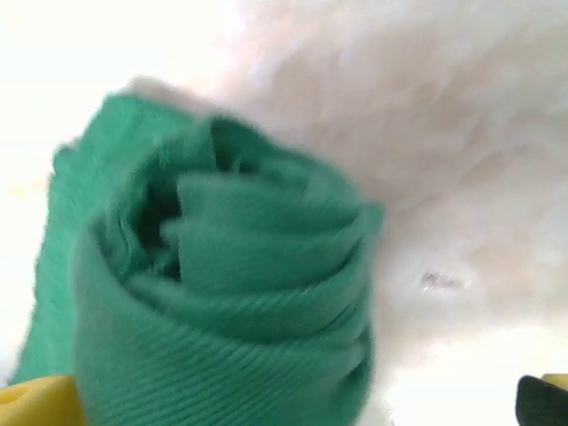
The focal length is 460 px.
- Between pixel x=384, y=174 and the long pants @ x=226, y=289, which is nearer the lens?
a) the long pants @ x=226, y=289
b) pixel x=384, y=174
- a
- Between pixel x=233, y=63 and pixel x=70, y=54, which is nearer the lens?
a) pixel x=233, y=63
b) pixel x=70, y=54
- a
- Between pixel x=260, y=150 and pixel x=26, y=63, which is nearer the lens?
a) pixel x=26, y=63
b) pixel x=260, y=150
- b
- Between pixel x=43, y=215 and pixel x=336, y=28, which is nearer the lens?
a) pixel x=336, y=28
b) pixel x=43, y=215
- a
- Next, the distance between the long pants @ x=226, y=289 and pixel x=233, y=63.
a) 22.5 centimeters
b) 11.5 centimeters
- b
